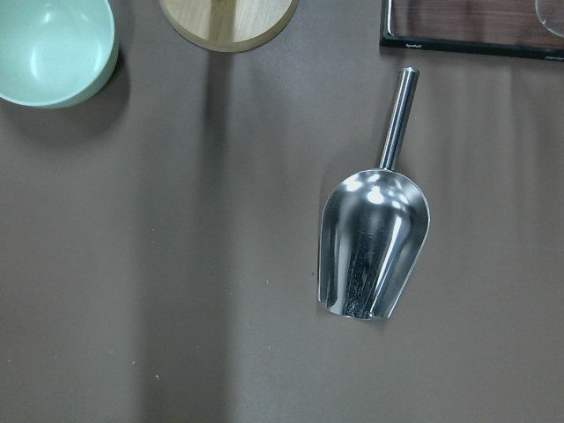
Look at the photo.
Q: Estimate depth: the steel scoop near x=374, y=242.
A: around 38.2 cm
Q: Estimate depth: pixel x=278, y=382.
A: around 40.2 cm
Q: Estimate depth: pixel x=64, y=42.
A: around 41.1 cm
Q: Estimate depth: pixel x=269, y=263.
A: around 40.9 cm
Q: Estimate depth: pixel x=385, y=54.
A: around 42.3 cm
Q: Estimate depth: pixel x=463, y=185.
A: around 41.5 cm
